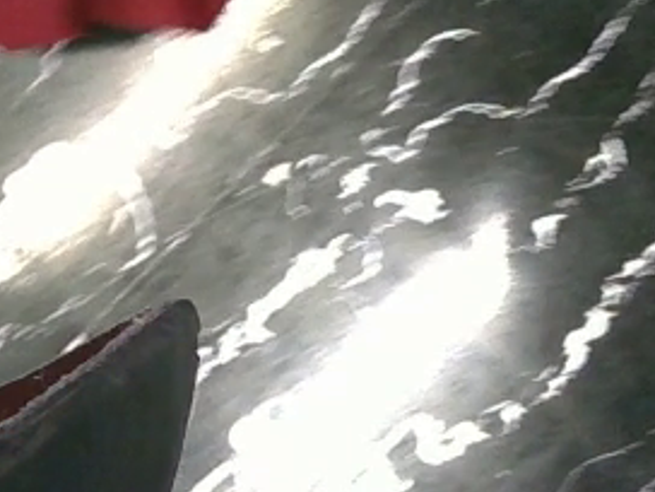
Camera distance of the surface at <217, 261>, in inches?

The camera is 14.7 in from the surface at <217, 261>.

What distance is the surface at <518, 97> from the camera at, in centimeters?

About 33.5 cm.

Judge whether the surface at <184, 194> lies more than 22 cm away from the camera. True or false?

True.

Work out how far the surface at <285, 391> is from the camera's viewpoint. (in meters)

Maybe 0.373 m.

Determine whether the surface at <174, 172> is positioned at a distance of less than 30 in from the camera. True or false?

True.

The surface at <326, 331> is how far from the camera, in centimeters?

Roughly 36.5 cm.

